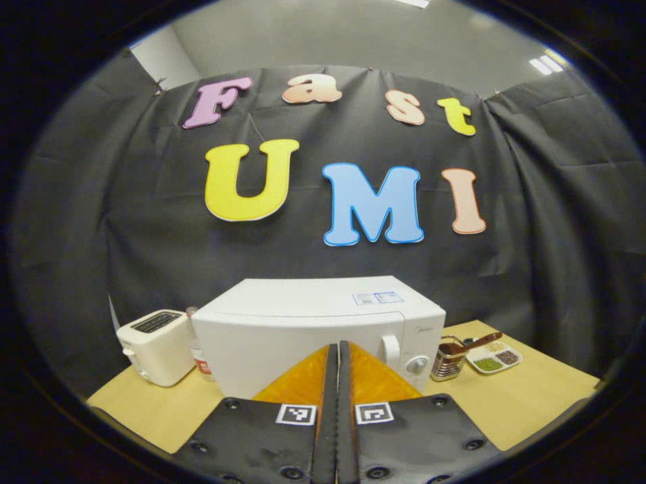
How far does the camera sit from the surface at x=354, y=275 in millimetres? Just the number.
704
In this picture, how far from the camera is the surface at x=301, y=320 in millimetres? Just the number.
312
What distance is the surface at x=464, y=240 from the camera at in millimetres? Just the number.
722
i need the depth for the surface at x=421, y=377
In millimetres, please. Just the number.
313
